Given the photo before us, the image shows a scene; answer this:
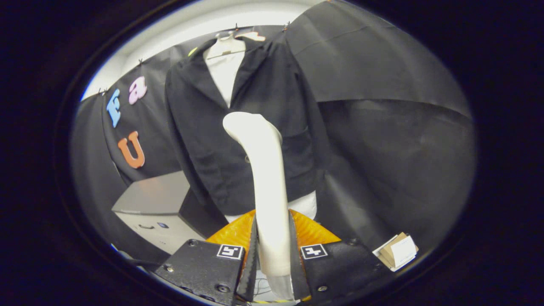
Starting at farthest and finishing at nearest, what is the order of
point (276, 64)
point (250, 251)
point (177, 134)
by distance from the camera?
point (177, 134) → point (276, 64) → point (250, 251)

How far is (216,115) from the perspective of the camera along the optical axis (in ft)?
0.98

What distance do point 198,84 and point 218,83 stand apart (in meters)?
0.05

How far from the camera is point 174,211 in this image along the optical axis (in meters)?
0.28

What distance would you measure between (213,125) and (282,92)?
198mm

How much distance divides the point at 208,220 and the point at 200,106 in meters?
0.43

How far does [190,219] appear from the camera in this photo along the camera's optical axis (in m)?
0.30

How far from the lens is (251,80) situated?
0.28 meters

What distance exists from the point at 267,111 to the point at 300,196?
0.29m

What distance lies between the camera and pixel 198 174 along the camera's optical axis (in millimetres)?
340

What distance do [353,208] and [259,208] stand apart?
2.878 ft

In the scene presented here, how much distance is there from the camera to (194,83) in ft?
0.83

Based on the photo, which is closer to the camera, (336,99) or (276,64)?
(276,64)

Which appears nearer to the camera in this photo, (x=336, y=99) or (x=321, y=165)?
(x=321, y=165)

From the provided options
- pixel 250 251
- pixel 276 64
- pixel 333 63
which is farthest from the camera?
pixel 333 63

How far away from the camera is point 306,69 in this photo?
0.57 metres

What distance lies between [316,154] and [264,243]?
1.114 feet

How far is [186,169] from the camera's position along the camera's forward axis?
0.35 metres

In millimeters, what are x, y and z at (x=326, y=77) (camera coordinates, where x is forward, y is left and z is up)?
(485, -227, 399)

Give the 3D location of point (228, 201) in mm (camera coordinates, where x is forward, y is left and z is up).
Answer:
(367, 141, -156)

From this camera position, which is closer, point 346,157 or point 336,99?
point 336,99

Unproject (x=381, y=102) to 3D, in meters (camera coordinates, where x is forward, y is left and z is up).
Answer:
(0.329, -0.362, 0.208)

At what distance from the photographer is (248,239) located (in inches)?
3.13
